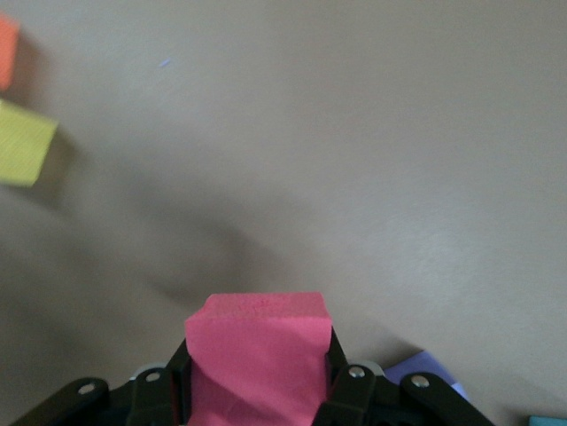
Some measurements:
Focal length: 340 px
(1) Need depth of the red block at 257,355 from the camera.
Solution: Approximately 13.4 centimetres
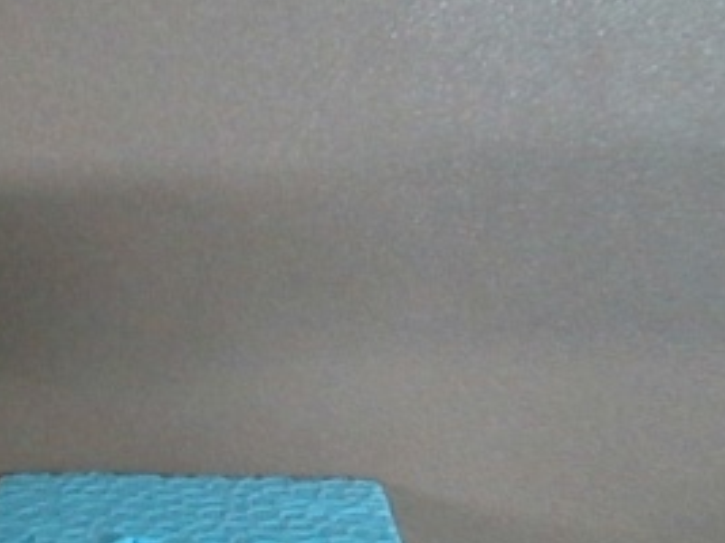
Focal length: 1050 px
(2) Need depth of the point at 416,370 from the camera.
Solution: Approximately 16.4 centimetres
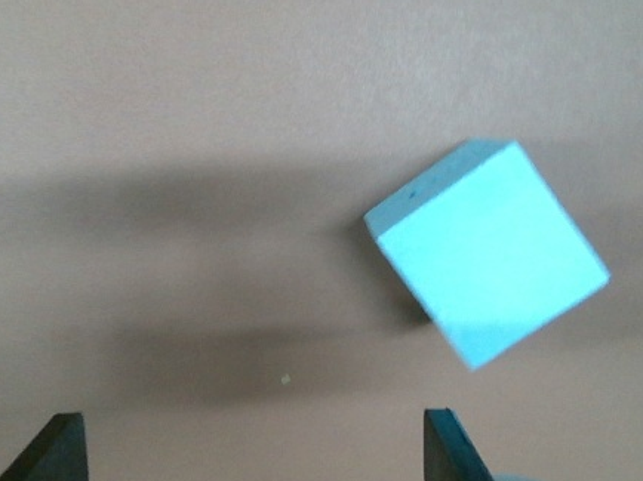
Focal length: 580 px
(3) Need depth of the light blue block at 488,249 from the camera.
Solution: Approximately 20.6 centimetres
